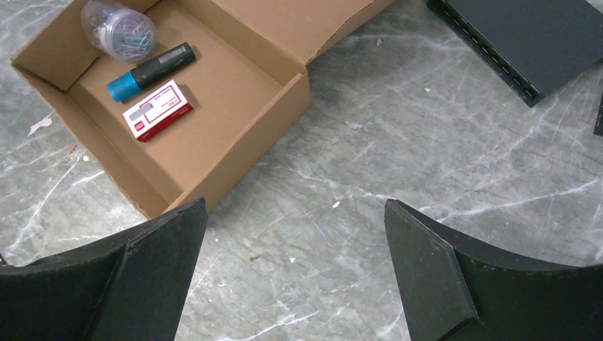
Prompt: Distance the end effector must still advance to come level with the small red-and-white box at x=162, y=108?
A. 7.3 in
B. 13.8 in
Response: A

Prompt: How far do I need to slide sideways to line up with the small red-and-white box at x=162, y=108?
A. right: 6.0 in
B. left: 6.0 in
Response: B

Prompt: Left or right: which way must the jaws travel to line up with the plain brown corrugated cardboard box at x=256, y=39?
A. left
B. right
Response: A

Prompt: how much further forward from fingertips to the plain brown corrugated cardboard box at x=256, y=39
A. 8.5 in
B. 4.3 in
Response: A

